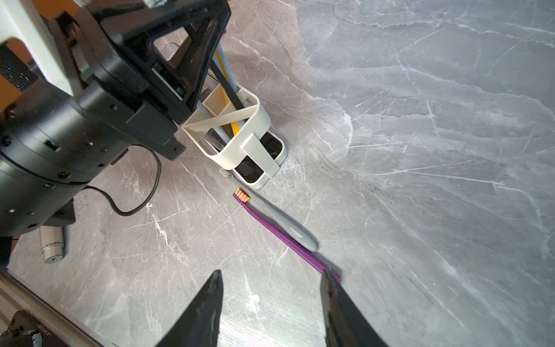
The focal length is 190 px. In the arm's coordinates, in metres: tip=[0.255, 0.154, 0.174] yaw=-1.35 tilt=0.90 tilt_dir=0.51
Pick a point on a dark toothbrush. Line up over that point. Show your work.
Dark toothbrush: pixel (227, 86)
Spot straight below the gripper: (317, 265)
Gap right in the picture ≈ -0.061 m
Gap up in the picture ≈ 0.159 m
Picture right, in the arm's axes = (cos(yaw), sin(yaw)) = (cos(-1.35), sin(-1.35)) = (0.219, -0.976)
Picture up, in the arm's axes = (-sin(yaw), cos(yaw)) = (0.976, 0.219)
Move = gap right · picture right + gap up · picture up = -0.061 · (0.219, -0.976) + 0.159 · (0.976, 0.219) = (0.142, 0.094) m
Goal = tip + move = (0.255, 0.154) + (0.142, 0.094) = (0.397, 0.248) m
Distance to move = √(0.142² + 0.094²) = 0.170 m
Lined up before the move (within 0.02 m)? 0.170 ≥ 0.02, so no
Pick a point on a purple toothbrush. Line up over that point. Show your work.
Purple toothbrush: pixel (305, 253)
Spot straight below the gripper: (317, 265)
Gap right in the picture ≈ -0.014 m
Gap up in the picture ≈ 0.012 m
Picture right, in the arm's axes = (cos(yaw), sin(yaw)) = (cos(-1.35), sin(-1.35)) = (0.219, -0.976)
Picture up, in the arm's axes = (-sin(yaw), cos(yaw)) = (0.976, 0.219)
Move = gap right · picture right + gap up · picture up = -0.014 · (0.219, -0.976) + 0.012 · (0.976, 0.219) = (0.009, 0.016) m
Goal = tip + move = (0.255, 0.154) + (0.009, 0.016) = (0.264, 0.170) m
Distance to move = √(0.009² + 0.016²) = 0.018 m
Lined up before the move (within 0.02 m)? 0.018 < 0.02, so yes
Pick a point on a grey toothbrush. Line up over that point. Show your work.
Grey toothbrush: pixel (279, 222)
Spot straight below the gripper: (317, 265)
Gap right in the picture ≈ -0.047 m
Gap up in the picture ≈ 0.048 m
Picture right, in the arm's axes = (cos(yaw), sin(yaw)) = (cos(-1.35), sin(-1.35)) = (0.219, -0.976)
Picture up, in the arm's axes = (-sin(yaw), cos(yaw)) = (0.976, 0.219)
Move = gap right · picture right + gap up · picture up = -0.047 · (0.219, -0.976) + 0.048 · (0.976, 0.219) = (0.037, 0.056) m
Goal = tip + move = (0.255, 0.154) + (0.037, 0.056) = (0.292, 0.210) m
Distance to move = √(0.037² + 0.056²) = 0.067 m
Lined up before the move (within 0.02 m)? 0.067 ≥ 0.02, so no
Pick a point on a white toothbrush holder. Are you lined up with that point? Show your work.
White toothbrush holder: pixel (255, 126)
Spot straight below the gripper: (317, 265)
Gap right in the picture ≈ -0.044 m
Gap up in the picture ≈ 0.133 m
Picture right, in the arm's axes = (cos(yaw), sin(yaw)) = (cos(-1.35), sin(-1.35)) = (0.219, -0.976)
Picture up, in the arm's axes = (-sin(yaw), cos(yaw)) = (0.976, 0.219)
Move = gap right · picture right + gap up · picture up = -0.044 · (0.219, -0.976) + 0.133 · (0.976, 0.219) = (0.120, 0.072) m
Goal = tip + move = (0.255, 0.154) + (0.120, 0.072) = (0.375, 0.226) m
Distance to move = √(0.120² + 0.072²) = 0.140 m
Lined up (within 0.02 m)? 0.140 ≥ 0.02, so no
